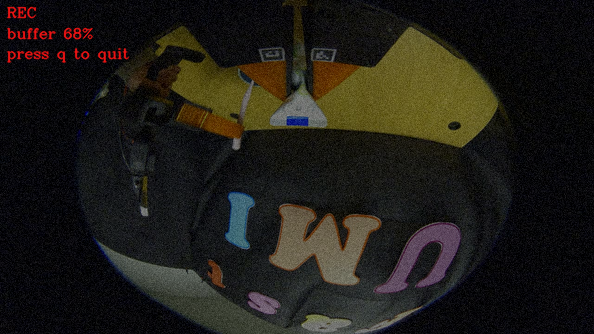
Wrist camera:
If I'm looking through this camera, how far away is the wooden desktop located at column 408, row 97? Approx. 277 millimetres.
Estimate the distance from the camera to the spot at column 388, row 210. Approx. 353 millimetres.
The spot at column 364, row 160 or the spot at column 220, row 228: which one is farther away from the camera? The spot at column 220, row 228.
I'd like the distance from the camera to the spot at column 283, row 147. Approx. 596 millimetres.
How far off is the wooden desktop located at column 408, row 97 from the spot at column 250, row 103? Approx. 531 millimetres.
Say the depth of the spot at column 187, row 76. Approx. 328 millimetres.
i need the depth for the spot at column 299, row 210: Approx. 463 millimetres.
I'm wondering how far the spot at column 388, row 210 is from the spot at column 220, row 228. Approx. 666 millimetres.
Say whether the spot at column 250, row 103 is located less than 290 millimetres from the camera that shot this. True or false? False.
